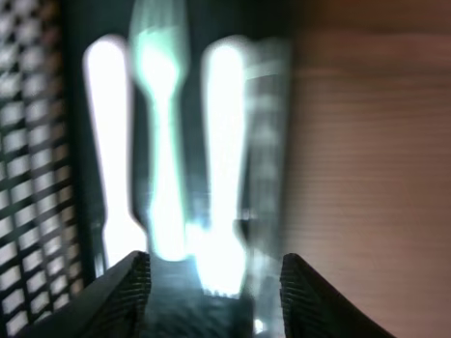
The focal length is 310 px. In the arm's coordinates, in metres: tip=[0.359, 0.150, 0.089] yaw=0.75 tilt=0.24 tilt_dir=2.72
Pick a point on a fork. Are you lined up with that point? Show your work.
Fork: at (159, 42)
Going straight down, the gripper lands at: (229, 191)
Offset right in the picture ≈ -0.039 m
Offset up in the picture ≈ 0.084 m
Picture right, in the arm's axes = (cos(yaw), sin(yaw)) = (cos(0.75), sin(0.75)) = (0.732, 0.682)
Picture up, in the arm's axes = (-sin(yaw), cos(yaw)) = (-0.682, 0.732)
Move = offset right × picture right + offset up × picture up = -0.039 × (0.732, 0.682) + 0.084 × (-0.682, 0.732) = (-0.086, 0.035) m
Goal = tip + move = (0.359, 0.150) + (-0.086, 0.035) = (0.273, 0.185) m
Length of the move = √((-0.086)² + 0.035²) = 0.093 m
Lined up (within 0.02 m)? 0.093 ≥ 0.02, so no
